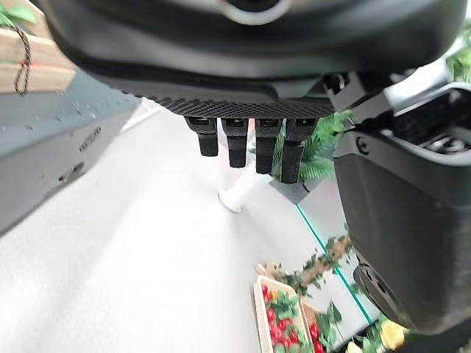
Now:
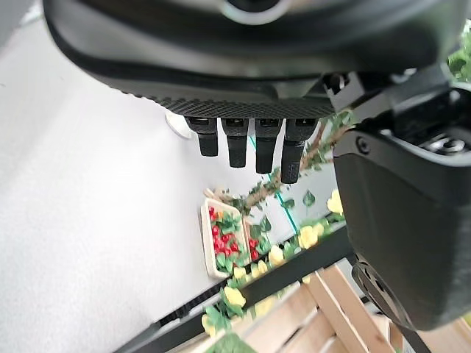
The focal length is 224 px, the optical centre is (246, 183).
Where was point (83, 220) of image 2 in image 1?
[145, 302]
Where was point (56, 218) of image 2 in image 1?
[123, 300]
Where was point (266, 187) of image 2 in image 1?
[321, 260]
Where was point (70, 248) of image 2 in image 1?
[131, 333]
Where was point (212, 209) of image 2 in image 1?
[265, 288]
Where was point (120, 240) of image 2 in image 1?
[175, 324]
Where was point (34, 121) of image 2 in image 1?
[116, 210]
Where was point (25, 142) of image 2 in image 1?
[108, 228]
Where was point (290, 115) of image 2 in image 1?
on the gripper
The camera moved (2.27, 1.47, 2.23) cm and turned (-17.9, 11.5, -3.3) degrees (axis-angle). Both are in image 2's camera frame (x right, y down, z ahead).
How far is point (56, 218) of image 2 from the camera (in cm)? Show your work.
Match in image 1: (123, 300)
Lens distortion: small
Corrected for the turn = (123, 300) rotated by (17.9, -11.5, 3.3) degrees = (69, 222)
Parallax in x = 69 - 56 = 13 px
Pixels from centre = 69 - 246 = -177 px
Depth = (focal length · move right - pixels from centre · move ahead) / parallax = (224 · 2.27 - (-177) · 2.23) / 13 = (508.48 - (-394.71)) / 13 = 903.19 / 13 = 69.5 cm
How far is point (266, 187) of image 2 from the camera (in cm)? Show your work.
Match in image 1: (321, 260)
Lens distortion: small
Corrected for the turn = (321, 260) rotated by (17.9, -11.5, 3.3) degrees = (268, 188)
Parallax in x = 268 - 266 = 2 px, too small to triangulate
Estimated depth ≈ 123.5 cm
